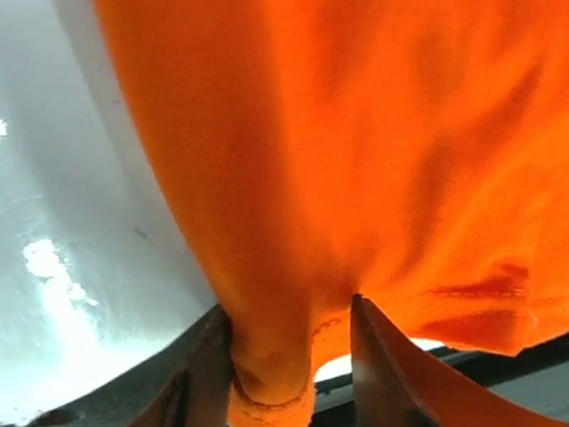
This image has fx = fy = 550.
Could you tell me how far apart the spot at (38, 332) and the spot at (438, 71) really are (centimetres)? I get 11.1 cm.
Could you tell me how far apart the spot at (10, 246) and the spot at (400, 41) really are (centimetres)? I get 9.1 cm.
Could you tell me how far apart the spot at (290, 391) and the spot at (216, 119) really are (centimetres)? I get 8.0 cm.
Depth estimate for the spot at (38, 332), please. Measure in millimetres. The spot at (38, 332) sits about 131 mm away.
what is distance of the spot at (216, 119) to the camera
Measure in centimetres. The depth is 10.5 cm.
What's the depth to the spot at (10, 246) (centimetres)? 11.5 cm.
